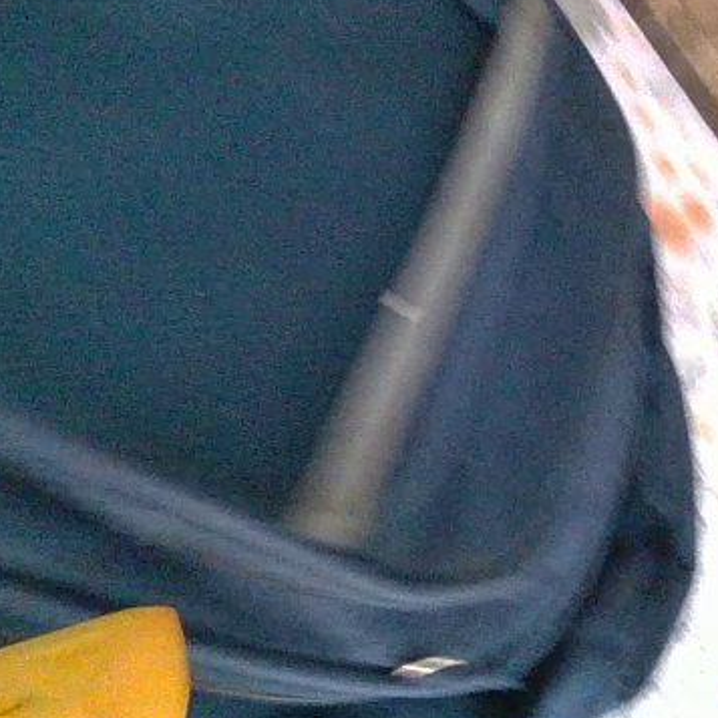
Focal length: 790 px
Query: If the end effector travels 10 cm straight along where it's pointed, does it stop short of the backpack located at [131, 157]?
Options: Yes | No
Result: No
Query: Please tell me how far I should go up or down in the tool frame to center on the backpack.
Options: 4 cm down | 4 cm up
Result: 4 cm up
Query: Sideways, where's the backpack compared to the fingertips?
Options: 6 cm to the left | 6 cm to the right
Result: 6 cm to the left
